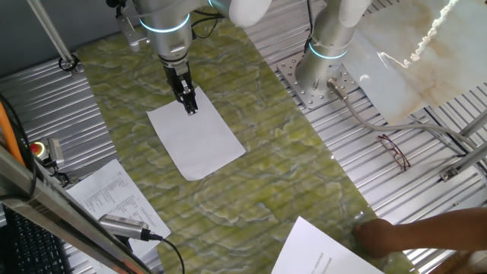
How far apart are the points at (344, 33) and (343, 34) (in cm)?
0.3
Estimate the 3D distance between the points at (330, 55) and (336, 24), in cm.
12.4
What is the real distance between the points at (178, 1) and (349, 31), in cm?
56.0
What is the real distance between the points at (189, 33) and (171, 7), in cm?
10.2
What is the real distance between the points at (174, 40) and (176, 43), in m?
0.01
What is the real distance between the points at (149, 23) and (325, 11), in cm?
52.8
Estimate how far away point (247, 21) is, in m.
0.66
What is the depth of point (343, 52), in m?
1.09
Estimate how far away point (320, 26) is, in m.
1.02
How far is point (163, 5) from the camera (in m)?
0.63
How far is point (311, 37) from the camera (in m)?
1.09
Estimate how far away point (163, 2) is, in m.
0.63
